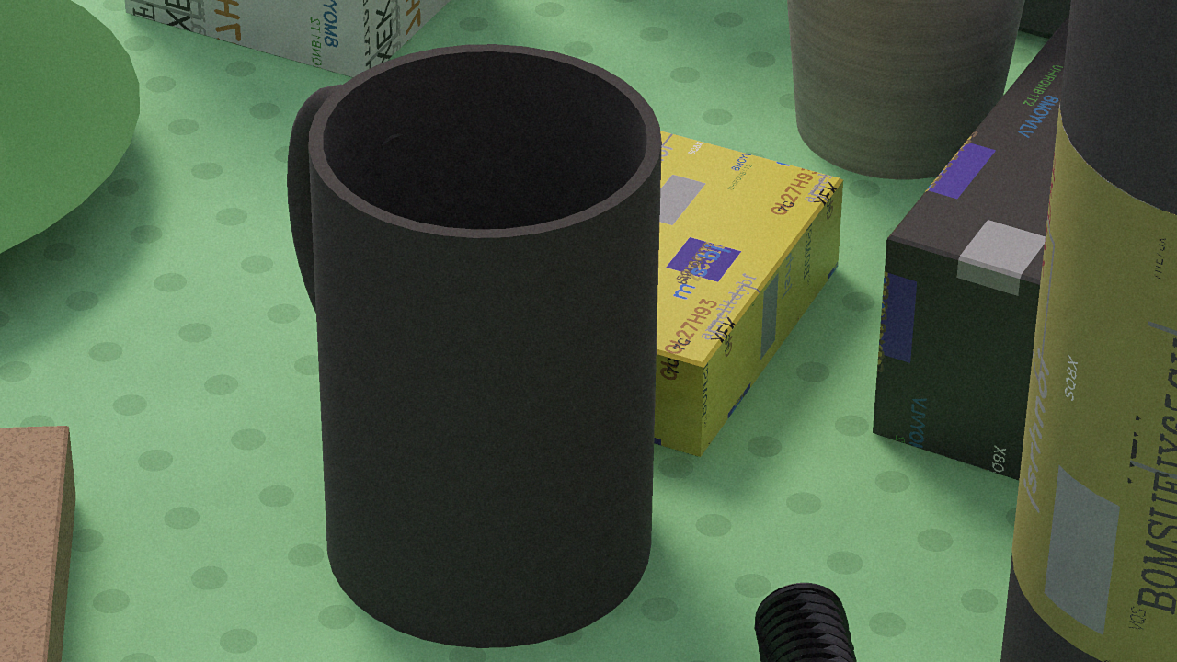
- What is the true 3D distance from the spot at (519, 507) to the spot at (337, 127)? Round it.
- 9 cm.
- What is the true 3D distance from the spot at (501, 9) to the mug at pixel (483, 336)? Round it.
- 28 cm.
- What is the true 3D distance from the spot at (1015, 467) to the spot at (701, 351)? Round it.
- 8 cm.
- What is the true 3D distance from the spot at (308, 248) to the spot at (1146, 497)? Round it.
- 22 cm.
